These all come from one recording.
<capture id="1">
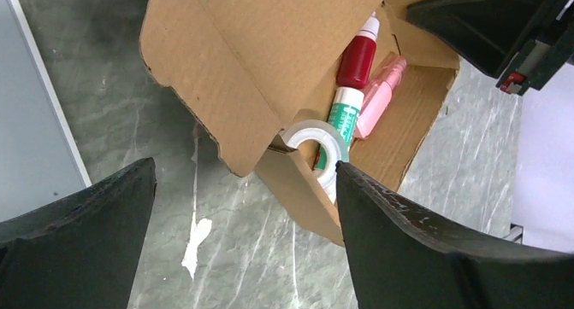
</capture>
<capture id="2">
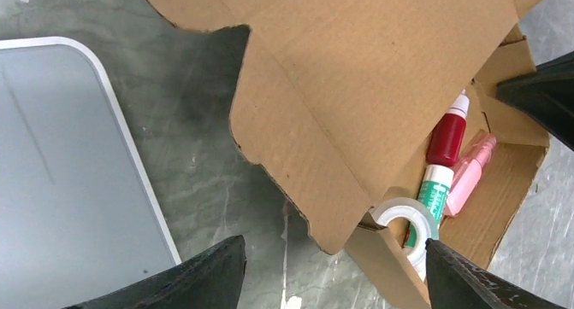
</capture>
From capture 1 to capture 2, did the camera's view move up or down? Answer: up
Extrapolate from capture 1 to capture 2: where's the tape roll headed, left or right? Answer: right
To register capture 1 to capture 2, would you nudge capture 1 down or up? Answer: down
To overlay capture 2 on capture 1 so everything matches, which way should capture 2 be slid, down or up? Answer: up
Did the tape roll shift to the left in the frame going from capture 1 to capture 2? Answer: no
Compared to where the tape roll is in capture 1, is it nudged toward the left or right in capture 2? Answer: right
